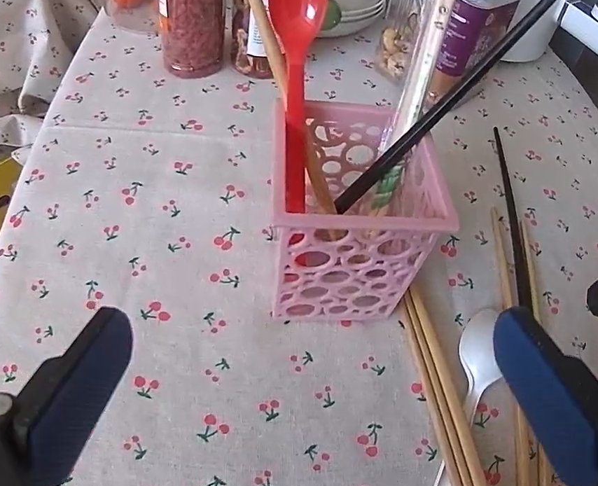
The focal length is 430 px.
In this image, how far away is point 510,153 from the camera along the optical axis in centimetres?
34.3

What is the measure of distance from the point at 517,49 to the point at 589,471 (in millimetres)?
455

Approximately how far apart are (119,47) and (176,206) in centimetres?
20.8

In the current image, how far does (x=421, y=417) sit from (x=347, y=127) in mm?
160

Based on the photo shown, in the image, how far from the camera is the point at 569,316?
0.843 feet

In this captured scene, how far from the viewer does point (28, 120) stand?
48.1cm

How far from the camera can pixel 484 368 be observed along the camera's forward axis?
22.1cm

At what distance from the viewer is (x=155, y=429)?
19.9cm

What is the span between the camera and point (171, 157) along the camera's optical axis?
295 millimetres

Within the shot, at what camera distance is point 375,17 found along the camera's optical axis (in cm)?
38.7

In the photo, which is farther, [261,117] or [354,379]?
[261,117]

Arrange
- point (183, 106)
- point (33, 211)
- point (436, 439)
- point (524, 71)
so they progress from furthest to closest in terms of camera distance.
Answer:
point (524, 71) > point (183, 106) > point (33, 211) > point (436, 439)

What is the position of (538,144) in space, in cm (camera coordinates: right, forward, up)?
(22.6, 35.4, 8.8)

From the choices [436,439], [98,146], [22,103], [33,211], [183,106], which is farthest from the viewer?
[22,103]

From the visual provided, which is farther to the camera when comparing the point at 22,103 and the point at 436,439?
the point at 22,103

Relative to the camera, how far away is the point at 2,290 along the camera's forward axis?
0.735ft

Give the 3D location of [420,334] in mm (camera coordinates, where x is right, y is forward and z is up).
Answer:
(70, 239, -54)

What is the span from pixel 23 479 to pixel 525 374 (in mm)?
104

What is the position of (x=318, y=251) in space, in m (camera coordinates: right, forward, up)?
(0.008, 0.182, -0.004)

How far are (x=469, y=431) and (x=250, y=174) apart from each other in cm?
21.6

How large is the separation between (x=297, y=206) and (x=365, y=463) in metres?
0.136

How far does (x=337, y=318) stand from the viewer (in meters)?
0.243

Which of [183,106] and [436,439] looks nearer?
[436,439]
